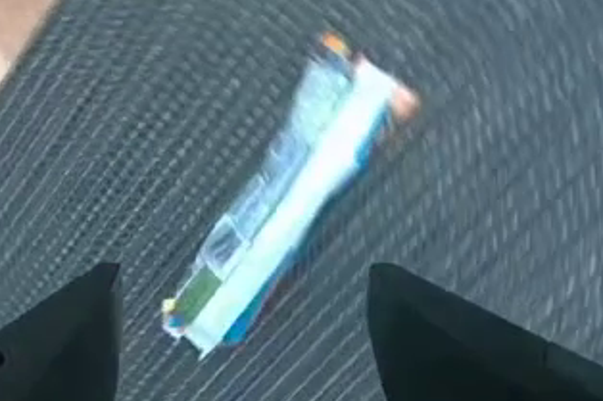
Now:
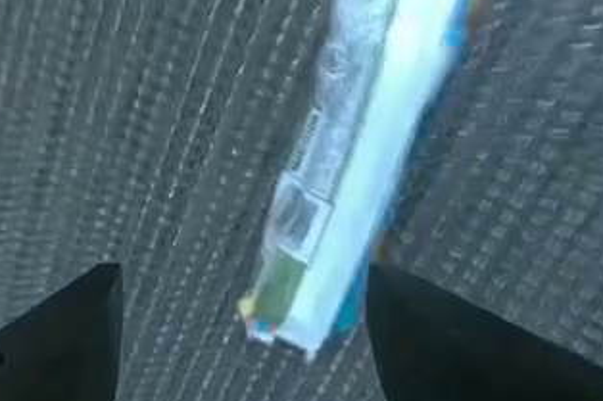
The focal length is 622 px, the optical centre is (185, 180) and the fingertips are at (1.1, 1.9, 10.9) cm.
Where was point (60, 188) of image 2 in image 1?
[52, 181]
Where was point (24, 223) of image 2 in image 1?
[13, 199]
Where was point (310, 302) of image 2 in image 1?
[214, 313]
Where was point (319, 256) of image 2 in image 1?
[232, 278]
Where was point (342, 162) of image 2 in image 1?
[266, 216]
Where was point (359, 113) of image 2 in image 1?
[286, 187]
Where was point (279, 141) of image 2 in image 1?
[227, 191]
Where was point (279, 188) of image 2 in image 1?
[217, 225]
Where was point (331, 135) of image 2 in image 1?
[265, 195]
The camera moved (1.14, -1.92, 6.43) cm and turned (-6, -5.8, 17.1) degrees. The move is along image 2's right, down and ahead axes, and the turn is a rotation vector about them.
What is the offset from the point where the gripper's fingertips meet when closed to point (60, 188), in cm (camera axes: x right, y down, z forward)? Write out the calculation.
Match in image 1: (52, 181)
Lens distortion: small
With the camera's turn undone = (52, 181) rotated by (6, 5.8, -17.1) degrees = (112, 146)
Shift in x = 112 - 60 = 52 px
Pixels from centre = 112 - 185 = -73 px
Depth = (focal length * move right - pixels from centre * move ahead) / shift = (622 * 1.14 - (-73) * 6.43) / 52 = (709.08 - (-469.39)) / 52 = 1178.47 / 52 = 22.7 cm
Right of the camera = (x - centre x) * depth / focal length = (60 - 185) * 22.7 / 622 = -4.6 cm
Down from the camera = (y - centre y) * depth / focal length = (188 - 180) * 22.7 / 622 = 0.3 cm
Offset = (right, down, depth) - fingertips = (-4.6, 0.3, 22.7) - (1.1, 1.9, 10.9) = (-5.7, -1.6, 11.8) cm
Between the fingers? no
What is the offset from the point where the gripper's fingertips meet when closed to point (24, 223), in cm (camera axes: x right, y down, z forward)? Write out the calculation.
Match in image 1: (13, 199)
Lens distortion: small
With the camera's turn undone = (13, 199) rotated by (6, 5.8, -17.1) degrees = (82, 174)
Shift in x = 82 - 24 = 58 px
Pixels from centre = 82 - 185 = -103 px
Depth = (focal length * move right - pixels from centre * move ahead) / shift = (622 * 1.14 - (-103) * 6.43) / 58 = (709.08 - (-662.29)) / 58 = 1371.37 / 58 = 23.6 cm
Right of the camera = (x - centre x) * depth / focal length = (24 - 185) * 23.6 / 622 = -6.1 cm
Down from the camera = (y - centre y) * depth / focal length = (223 - 180) * 23.6 / 622 = 1.6 cm
Offset = (right, down, depth) - fingertips = (-6.1, 1.6, 23.6) - (1.1, 1.9, 10.9) = (-7.2, -0.3, 12.7) cm
Between the fingers? no
